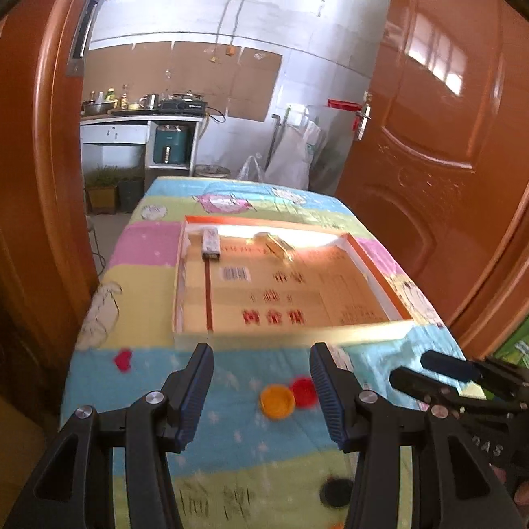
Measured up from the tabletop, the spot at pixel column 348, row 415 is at 5.6 inches.
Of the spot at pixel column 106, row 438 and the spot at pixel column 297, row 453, the spot at pixel column 106, row 438 is higher.
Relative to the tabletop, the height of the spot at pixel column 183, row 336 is 1.1 inches.
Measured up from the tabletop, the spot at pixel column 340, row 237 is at 0.9 inches.
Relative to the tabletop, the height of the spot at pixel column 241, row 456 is 0.0 inches.
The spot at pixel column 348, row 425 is 5.6 inches above the tabletop.
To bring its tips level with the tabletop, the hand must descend 4.1 inches.
